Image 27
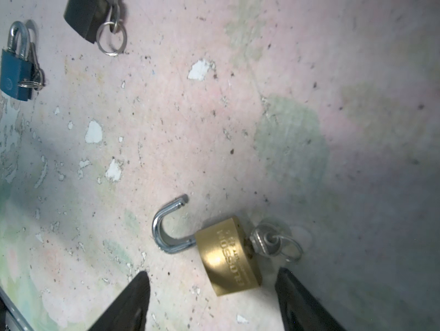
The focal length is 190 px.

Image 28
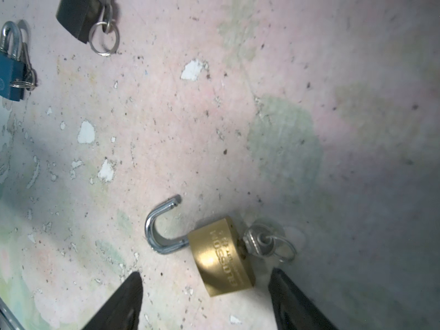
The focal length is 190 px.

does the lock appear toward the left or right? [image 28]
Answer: left
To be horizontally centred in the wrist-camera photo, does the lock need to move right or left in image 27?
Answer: right
